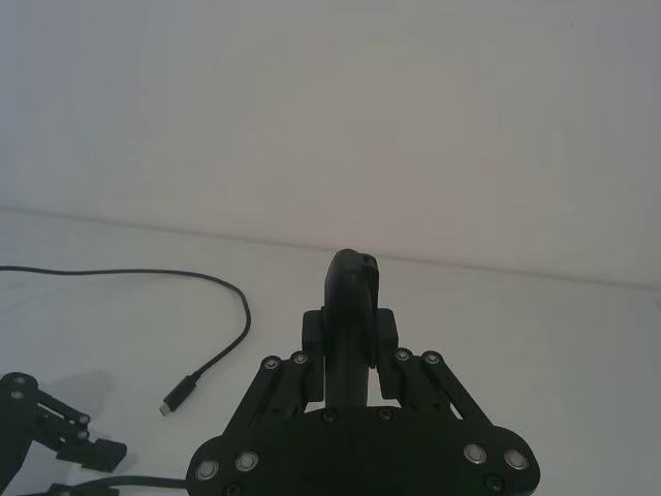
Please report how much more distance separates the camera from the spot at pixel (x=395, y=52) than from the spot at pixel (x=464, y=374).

12.7 centimetres

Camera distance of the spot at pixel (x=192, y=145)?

57.8 centimetres

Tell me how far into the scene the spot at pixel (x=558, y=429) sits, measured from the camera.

29.6 centimetres

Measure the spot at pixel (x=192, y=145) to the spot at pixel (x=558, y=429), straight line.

54.1 centimetres

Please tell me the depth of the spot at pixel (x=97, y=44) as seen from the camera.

54.1 centimetres

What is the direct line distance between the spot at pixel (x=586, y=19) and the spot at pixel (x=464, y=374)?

37.9 centimetres

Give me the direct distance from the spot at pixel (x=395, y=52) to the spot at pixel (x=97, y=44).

39.9 centimetres

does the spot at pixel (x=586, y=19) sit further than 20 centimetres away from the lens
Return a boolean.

True

